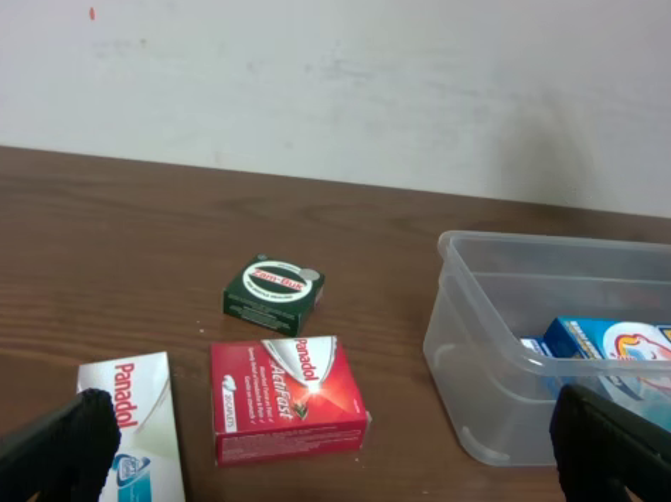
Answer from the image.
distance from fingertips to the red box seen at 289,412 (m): 0.18
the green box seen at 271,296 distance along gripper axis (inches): 9
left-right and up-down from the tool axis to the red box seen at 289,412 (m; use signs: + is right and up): [-0.02, -0.13]
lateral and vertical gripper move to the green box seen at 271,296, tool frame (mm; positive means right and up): [-41, -118]
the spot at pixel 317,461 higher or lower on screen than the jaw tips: lower
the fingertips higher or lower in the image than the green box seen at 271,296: lower
